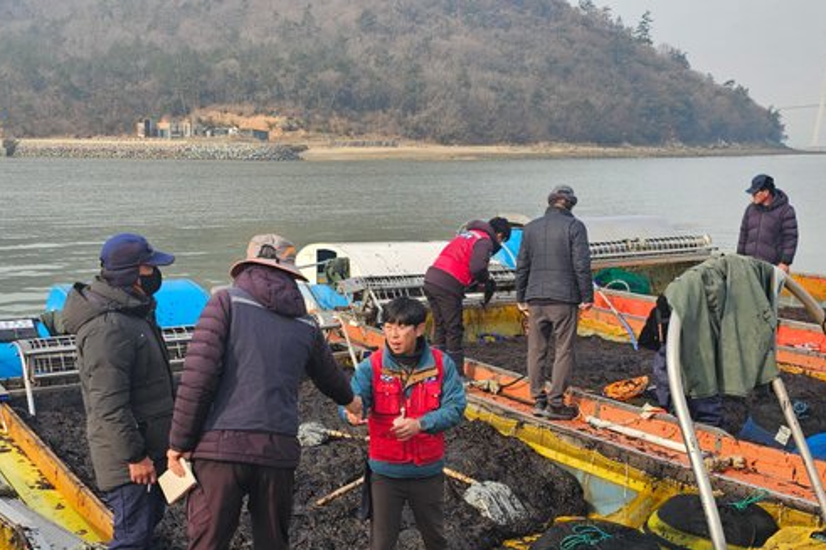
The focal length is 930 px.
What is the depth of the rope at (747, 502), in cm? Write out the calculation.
Edges: (727, 502), (763, 498)
True size ≈ 20.3 cm
Size in the image = √((763 - 727)² + (502 - 498)²) = 36 px
Distance = focal length · true size / size in the image = 930 · 20.3 / 36 = 524.4 cm
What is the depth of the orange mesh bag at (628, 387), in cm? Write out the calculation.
Edges: (603, 395), (648, 385)
True size ≈ 38.6 cm
Size in the image = √((648 - 603)² + (395 - 385)²) = 46 px
Distance = focal length · true size / size in the image = 930 · 38.6 / 46 = 780.4 cm
